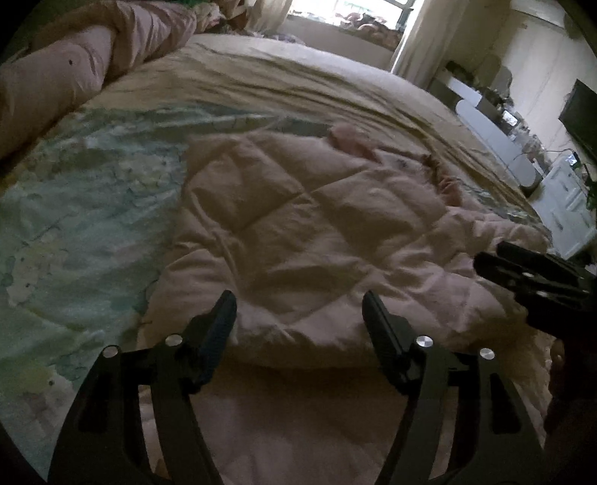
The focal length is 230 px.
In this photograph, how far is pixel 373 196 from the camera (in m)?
0.166

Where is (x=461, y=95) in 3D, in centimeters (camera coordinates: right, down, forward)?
(155.2, -138.0, 146.5)

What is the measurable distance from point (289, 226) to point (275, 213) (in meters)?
0.013

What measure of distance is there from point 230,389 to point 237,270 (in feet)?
0.232

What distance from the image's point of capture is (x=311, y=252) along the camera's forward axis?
5.26 inches

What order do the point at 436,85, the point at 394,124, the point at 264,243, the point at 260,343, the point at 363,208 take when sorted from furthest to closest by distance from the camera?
the point at 436,85 > the point at 394,124 > the point at 363,208 > the point at 264,243 > the point at 260,343

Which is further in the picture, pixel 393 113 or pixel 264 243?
pixel 393 113

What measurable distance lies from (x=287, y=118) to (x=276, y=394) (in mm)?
356

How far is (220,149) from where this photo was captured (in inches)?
6.71

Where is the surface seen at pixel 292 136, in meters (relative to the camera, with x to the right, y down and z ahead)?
(-0.005, -0.094, 0.191)

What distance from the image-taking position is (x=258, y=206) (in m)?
0.145

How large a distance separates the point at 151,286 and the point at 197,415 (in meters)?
0.109

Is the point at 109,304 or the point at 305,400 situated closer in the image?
the point at 305,400

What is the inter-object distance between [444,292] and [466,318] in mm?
30

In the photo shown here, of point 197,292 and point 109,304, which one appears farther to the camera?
point 109,304

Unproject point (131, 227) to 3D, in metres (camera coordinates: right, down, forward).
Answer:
(-0.165, -0.015, 0.187)

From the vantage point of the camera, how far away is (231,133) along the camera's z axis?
289mm

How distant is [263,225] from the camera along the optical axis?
0.457 feet

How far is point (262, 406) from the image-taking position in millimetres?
109

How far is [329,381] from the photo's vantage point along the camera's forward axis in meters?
0.126

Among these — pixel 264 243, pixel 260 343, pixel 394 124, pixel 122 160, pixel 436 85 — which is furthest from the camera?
pixel 436 85

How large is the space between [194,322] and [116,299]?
0.127 metres

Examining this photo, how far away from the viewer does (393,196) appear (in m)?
0.175
